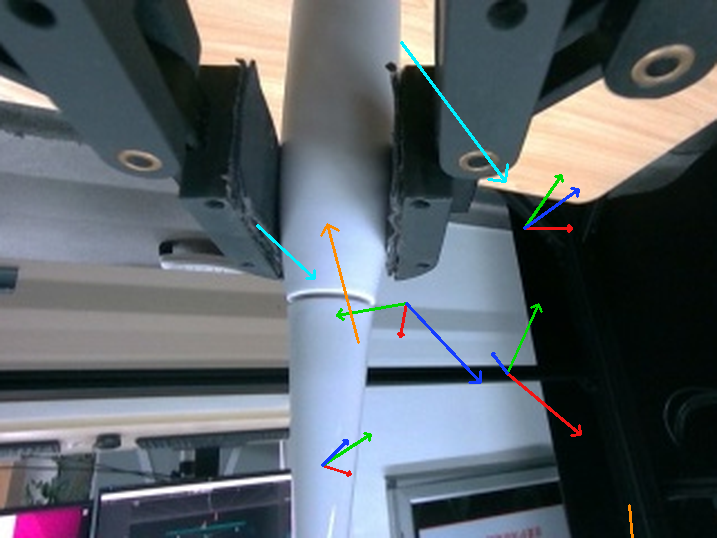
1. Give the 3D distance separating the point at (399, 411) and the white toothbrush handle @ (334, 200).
1.36 m or so.
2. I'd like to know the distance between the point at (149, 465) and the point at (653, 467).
approx 1.41 m
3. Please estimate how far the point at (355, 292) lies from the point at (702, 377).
~1.47 m
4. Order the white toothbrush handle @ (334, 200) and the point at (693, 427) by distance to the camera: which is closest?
The white toothbrush handle @ (334, 200) sits closer.
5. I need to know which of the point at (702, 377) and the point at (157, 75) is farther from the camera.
The point at (702, 377) lies farther out.
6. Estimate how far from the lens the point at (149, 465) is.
1.44 m or so.
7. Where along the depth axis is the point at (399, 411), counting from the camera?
The point at (399, 411) sits about 1.38 m away.
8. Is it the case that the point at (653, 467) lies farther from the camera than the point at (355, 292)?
yep
